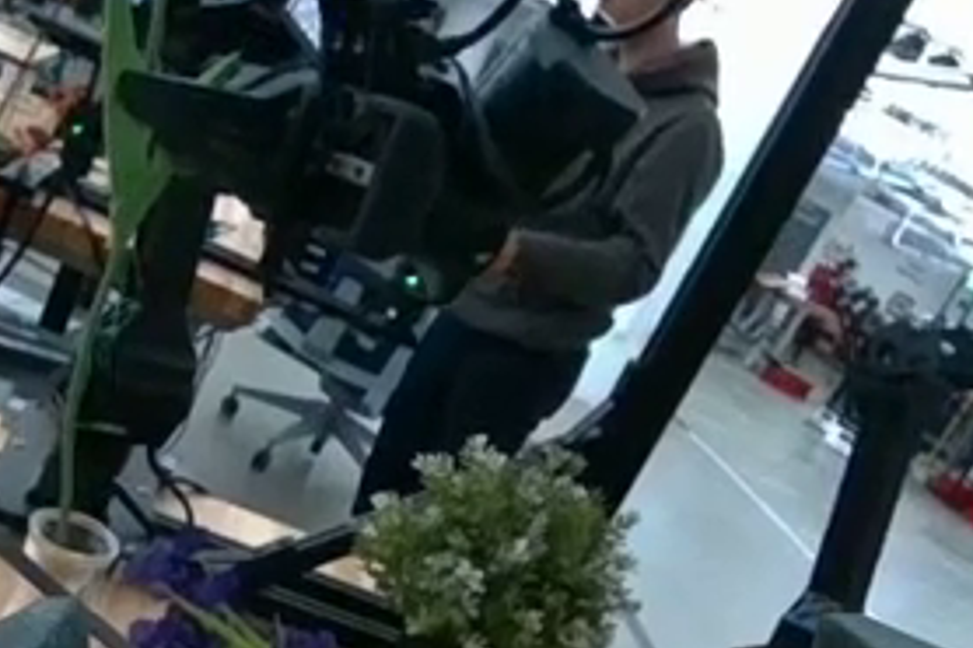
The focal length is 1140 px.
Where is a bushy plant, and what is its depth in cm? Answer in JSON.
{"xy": [498, 551], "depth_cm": 74.6}
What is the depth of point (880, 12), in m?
0.736
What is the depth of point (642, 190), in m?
1.945
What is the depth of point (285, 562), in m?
0.868
